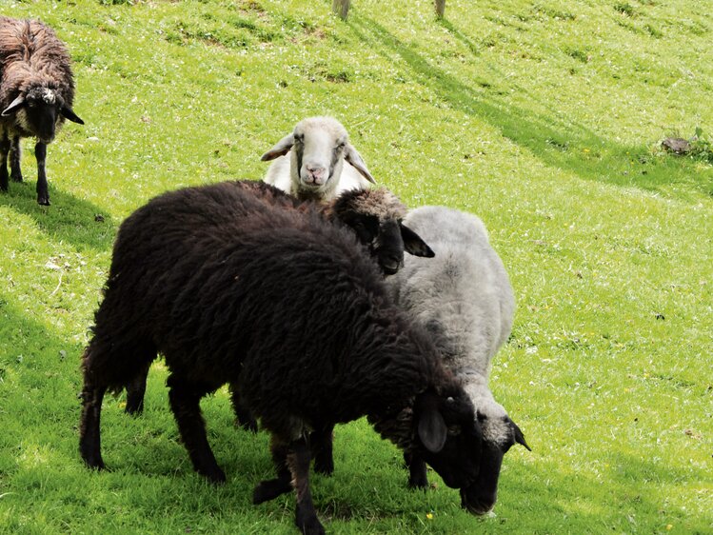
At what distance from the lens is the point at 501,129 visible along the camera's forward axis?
37344 mm

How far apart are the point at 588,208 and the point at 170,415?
63.8 feet

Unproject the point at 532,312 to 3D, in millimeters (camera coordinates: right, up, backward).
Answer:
(2524, -648, -22594)

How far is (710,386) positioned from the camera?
20.8 metres

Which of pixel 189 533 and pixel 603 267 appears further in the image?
pixel 603 267

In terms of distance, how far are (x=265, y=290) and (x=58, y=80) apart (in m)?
11.7

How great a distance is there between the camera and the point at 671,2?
61.5 meters

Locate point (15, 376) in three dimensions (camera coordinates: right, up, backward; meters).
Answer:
(-2.88, -0.92, -13.30)

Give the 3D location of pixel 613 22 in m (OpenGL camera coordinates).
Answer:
(8.96, 8.55, -54.97)

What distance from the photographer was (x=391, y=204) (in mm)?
13398

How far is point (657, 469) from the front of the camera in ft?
52.2

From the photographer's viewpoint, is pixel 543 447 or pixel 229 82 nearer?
pixel 543 447

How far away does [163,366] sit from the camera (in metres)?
15.5

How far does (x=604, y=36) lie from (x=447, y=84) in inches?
539

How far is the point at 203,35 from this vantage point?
3622cm

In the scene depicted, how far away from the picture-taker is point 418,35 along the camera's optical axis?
43781mm

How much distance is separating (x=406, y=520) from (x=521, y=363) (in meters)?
8.45

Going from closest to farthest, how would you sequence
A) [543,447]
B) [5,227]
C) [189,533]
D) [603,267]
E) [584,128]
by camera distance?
[189,533] → [543,447] → [5,227] → [603,267] → [584,128]

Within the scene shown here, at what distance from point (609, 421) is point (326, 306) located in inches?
323

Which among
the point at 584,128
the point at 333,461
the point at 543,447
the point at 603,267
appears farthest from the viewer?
the point at 584,128

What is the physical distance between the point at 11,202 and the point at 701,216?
18.2m

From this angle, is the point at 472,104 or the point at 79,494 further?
the point at 472,104

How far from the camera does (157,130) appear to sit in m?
27.9
